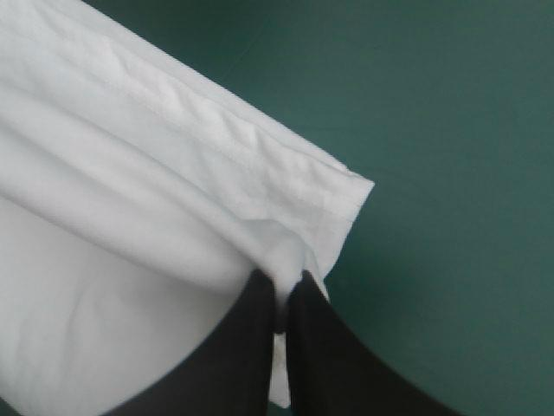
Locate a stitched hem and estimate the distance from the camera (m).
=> (260, 170), 0.188 m
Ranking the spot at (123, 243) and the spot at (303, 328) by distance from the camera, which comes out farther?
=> the spot at (123, 243)
